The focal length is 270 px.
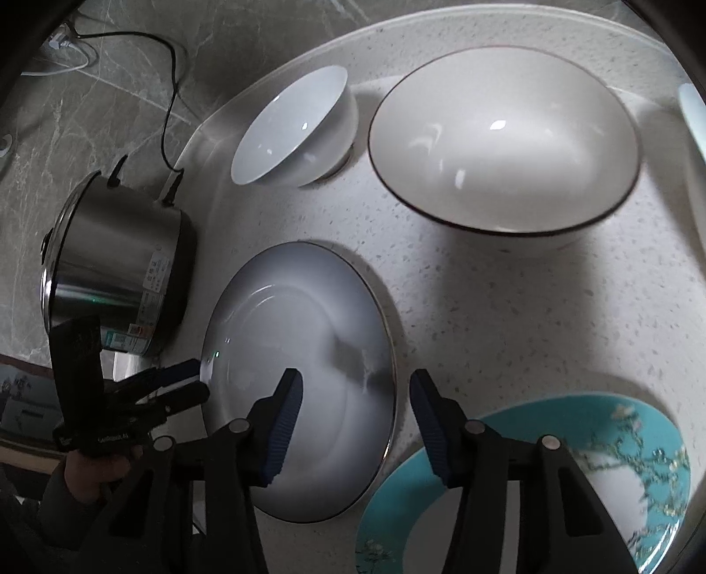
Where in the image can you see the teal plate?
[615, 480]

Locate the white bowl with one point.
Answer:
(296, 133)

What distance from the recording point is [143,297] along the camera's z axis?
0.875 feet

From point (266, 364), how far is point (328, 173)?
0.165 meters

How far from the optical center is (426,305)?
0.486 ft

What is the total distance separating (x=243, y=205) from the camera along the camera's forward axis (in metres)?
0.293

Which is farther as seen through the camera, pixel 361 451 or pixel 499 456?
pixel 361 451

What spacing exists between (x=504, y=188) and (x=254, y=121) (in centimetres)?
21.8

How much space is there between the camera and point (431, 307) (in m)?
0.146

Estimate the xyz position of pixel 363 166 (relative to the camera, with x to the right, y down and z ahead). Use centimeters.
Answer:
(0.8, -11.0, 19.7)

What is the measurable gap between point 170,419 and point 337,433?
338 mm

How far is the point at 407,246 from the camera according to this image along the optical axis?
0.532 feet

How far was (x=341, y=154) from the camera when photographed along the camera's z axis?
17.7 centimetres

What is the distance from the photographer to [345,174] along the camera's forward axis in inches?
8.15

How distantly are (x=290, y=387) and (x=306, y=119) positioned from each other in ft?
0.756

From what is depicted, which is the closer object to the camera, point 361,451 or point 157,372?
point 361,451

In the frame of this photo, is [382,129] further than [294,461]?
No

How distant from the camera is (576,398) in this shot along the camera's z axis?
0.077 m

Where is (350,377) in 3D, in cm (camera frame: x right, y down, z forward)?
(-0.2, 4.5, 16.3)
